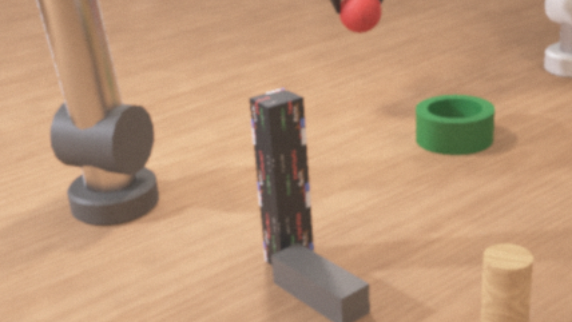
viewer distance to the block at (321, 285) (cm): 75.3
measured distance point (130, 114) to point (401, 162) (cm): 37.3
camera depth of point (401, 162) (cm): 106.4
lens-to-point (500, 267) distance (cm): 66.4
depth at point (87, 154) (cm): 93.2
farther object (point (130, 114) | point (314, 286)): point (130, 114)
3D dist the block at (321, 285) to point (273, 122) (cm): 16.5
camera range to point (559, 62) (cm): 130.8
